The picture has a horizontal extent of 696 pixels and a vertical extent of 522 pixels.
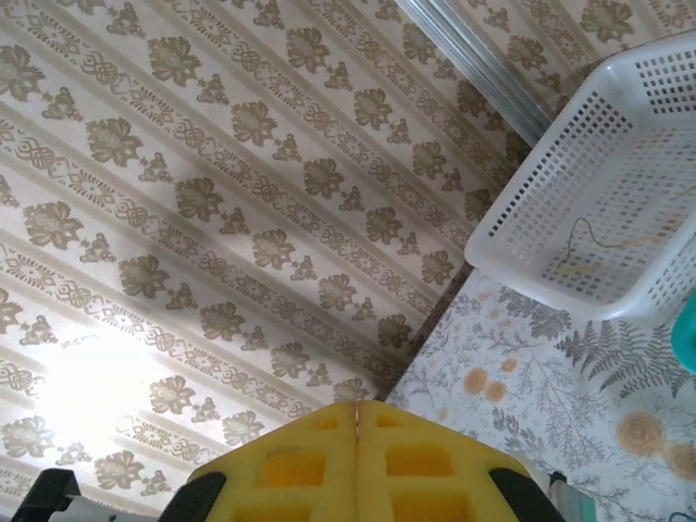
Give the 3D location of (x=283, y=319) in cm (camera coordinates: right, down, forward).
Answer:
(-11.3, 9.8, 71.0)

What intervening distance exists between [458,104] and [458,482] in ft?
2.534

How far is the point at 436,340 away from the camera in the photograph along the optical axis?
2.287ft

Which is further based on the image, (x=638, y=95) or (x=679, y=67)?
(x=638, y=95)

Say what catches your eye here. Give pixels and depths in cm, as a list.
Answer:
- white basket [609, 174]: 59.0 cm

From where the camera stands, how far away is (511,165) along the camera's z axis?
806 mm

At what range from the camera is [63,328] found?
1.982 ft

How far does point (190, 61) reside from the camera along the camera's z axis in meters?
0.600

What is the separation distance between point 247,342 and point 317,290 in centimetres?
14.2

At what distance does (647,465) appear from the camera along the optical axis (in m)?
0.373

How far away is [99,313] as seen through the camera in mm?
616

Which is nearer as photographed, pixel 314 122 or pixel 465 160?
pixel 314 122

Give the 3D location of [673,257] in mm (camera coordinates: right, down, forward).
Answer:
(270, -3, 351)

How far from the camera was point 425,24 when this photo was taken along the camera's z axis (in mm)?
692

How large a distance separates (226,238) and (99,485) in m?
0.436

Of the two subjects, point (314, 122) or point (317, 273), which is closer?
point (314, 122)

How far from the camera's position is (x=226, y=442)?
0.714 m

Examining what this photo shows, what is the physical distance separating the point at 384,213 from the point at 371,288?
0.134m
